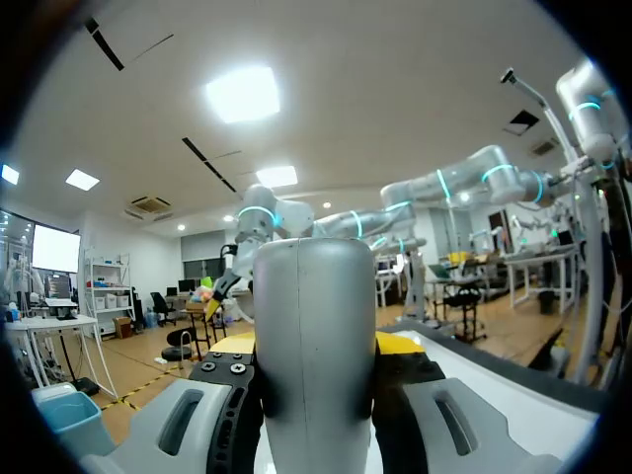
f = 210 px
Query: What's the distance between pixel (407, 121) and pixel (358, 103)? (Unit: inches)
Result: 28.7
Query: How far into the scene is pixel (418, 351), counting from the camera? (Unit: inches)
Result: 3.0
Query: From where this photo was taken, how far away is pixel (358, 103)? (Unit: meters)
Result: 1.803
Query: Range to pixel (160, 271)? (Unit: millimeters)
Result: 4382
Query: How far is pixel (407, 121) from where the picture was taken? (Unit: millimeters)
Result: 2099
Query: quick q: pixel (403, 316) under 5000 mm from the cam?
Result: yes
